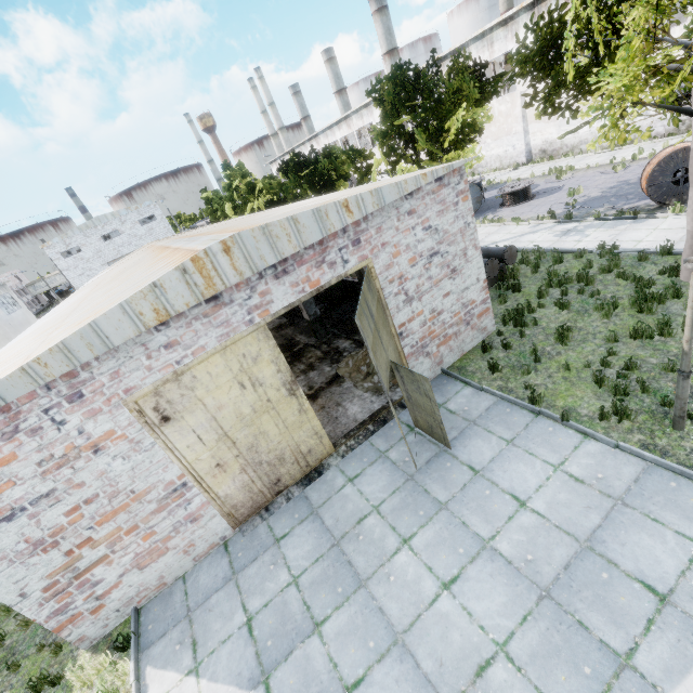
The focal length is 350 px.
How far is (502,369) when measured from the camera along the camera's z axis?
30.5 ft

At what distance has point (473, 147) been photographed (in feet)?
45.4

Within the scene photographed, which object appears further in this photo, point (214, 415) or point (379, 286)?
point (379, 286)

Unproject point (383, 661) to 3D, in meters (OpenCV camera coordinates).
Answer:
(0.55, 4.60, 5.06)

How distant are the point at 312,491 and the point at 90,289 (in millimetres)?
13637

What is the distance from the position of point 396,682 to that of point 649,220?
16680mm

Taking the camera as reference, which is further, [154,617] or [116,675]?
[154,617]

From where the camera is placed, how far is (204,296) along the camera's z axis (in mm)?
6168

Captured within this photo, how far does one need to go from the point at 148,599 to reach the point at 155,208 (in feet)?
223

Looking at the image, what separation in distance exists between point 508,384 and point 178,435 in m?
7.68

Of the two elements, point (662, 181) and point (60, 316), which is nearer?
point (60, 316)

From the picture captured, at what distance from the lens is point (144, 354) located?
20.2 feet

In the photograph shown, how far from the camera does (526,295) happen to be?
1197 centimetres

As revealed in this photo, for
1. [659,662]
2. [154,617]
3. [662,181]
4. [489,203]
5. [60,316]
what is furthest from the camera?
[489,203]

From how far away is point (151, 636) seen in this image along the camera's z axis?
6676 mm

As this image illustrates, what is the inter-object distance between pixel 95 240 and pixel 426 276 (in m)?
67.7

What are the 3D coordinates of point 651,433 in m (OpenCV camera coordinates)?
(5.64, 1.61, 6.41)

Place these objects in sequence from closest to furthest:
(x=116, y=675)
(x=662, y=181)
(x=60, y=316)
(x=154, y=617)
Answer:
1. (x=116, y=675)
2. (x=154, y=617)
3. (x=60, y=316)
4. (x=662, y=181)

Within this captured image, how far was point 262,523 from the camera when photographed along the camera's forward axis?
26.1 feet

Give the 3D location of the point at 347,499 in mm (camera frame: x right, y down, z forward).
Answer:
(12, 3380, 7645)

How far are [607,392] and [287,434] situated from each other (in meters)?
7.11

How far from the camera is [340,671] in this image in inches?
203

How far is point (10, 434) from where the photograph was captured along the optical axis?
18.0ft
